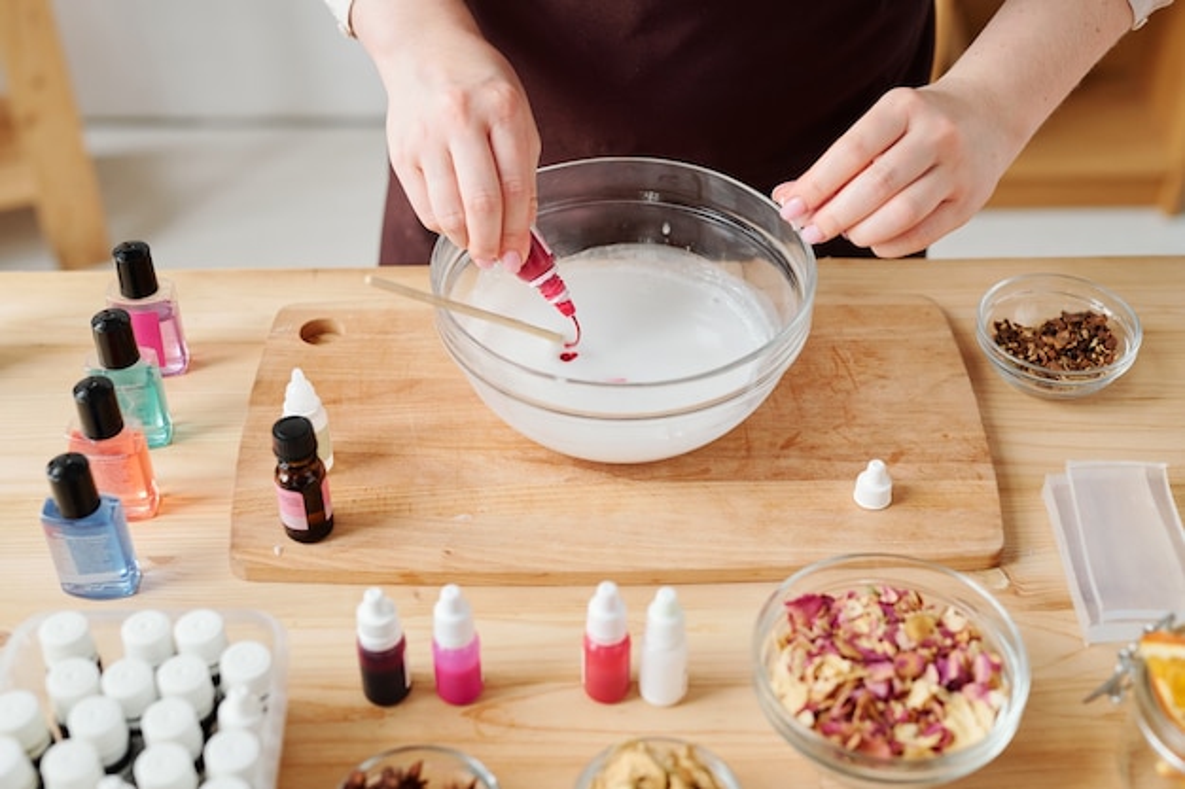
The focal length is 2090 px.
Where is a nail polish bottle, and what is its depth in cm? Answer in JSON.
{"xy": [88, 534], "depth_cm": 105.6}
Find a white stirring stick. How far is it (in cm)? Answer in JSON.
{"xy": [464, 309], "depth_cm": 112.0}
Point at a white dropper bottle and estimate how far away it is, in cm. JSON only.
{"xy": [663, 651], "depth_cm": 101.4}
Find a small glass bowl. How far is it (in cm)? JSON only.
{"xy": [1042, 309], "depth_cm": 128.5}
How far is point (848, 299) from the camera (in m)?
1.285
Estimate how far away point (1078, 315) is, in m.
1.256
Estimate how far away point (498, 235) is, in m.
1.097
